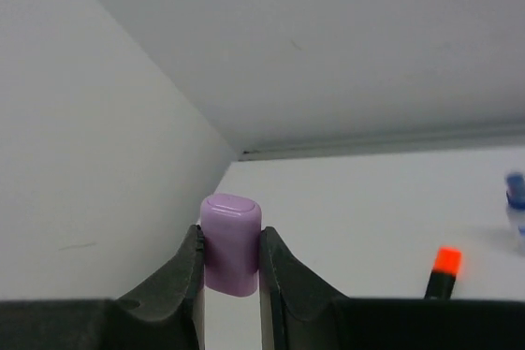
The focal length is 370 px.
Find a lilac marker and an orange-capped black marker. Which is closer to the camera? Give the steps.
Lilac marker: at (231, 218), depth ~ 13.3 cm
Orange-capped black marker: at (447, 262), depth ~ 43.8 cm
Compare the depths: 13.3 < 43.8
Closer to the camera: lilac marker
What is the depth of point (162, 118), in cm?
89.6
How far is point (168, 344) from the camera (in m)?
0.064
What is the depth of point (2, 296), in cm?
67.3
